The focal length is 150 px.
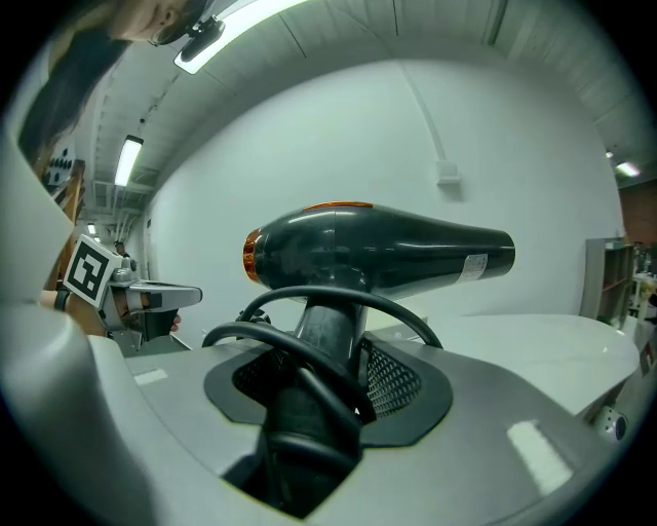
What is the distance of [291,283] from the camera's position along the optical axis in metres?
0.108

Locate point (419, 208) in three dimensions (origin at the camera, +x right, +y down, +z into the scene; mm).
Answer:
(337, -192, 519)

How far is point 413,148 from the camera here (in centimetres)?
50.1

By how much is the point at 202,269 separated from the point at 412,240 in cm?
140.3

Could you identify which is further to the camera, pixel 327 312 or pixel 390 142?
pixel 390 142

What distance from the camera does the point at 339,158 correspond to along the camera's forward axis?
23.97 inches

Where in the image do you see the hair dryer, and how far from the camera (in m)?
(382,253), 0.100 m

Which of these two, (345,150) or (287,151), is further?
(287,151)

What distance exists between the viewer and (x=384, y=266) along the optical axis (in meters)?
0.101

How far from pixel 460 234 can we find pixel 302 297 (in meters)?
0.126

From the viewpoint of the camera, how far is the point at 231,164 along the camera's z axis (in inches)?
33.61

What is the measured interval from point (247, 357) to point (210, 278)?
1244mm

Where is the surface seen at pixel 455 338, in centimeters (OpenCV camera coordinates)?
(50.7, 32.0, 48.3)

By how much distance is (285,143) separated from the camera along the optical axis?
698mm

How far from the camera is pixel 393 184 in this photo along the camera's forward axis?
544 mm

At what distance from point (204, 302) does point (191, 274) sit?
1.004 ft

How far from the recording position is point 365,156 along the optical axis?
570mm
